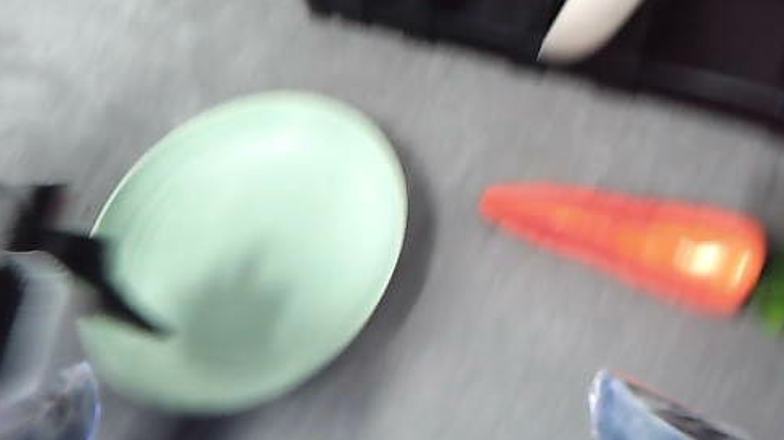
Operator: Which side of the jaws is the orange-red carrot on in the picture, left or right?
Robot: right
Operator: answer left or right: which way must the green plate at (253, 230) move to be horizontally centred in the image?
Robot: right
